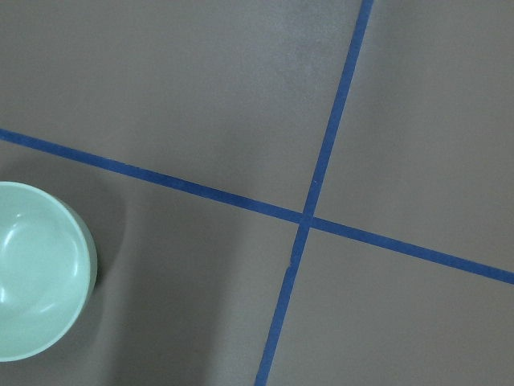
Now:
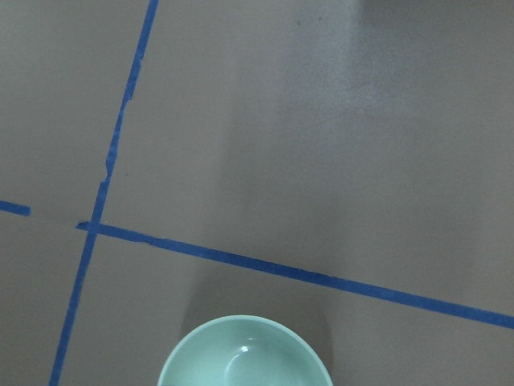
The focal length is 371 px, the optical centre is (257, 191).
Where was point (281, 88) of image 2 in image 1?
out of view
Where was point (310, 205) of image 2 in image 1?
[112, 94]
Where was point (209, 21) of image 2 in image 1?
out of view
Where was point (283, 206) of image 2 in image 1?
[85, 92]
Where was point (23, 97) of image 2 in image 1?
out of view
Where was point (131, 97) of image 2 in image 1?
out of view
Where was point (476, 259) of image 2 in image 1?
[260, 155]
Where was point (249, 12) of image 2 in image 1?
out of view
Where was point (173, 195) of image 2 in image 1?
out of view
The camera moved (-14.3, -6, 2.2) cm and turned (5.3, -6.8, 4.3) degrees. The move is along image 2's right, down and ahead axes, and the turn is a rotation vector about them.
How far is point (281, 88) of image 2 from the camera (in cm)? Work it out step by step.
Same point in image 1: out of view, so can't triangulate
Depth ≈ 35.2 cm
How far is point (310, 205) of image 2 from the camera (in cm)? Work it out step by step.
Same point in image 1: (112, 94)
Lens distortion: small
Without the rotation = (112, 94) rotated by (-5.3, 6.8, -4.3) degrees = (158, 142)
Parallax in x = 158 - 310 = -152 px
Pixels from centre = 158 - 257 = -99 px
Depth = (focal length × move right - pixels from centre × move ahead) / parallax = (371 × (-14.3) - (-99) × 2.2) / (-152) = (-5305.3 - (-217.8)) / (-152) = -5087.5 / (-152) = 33.5 cm
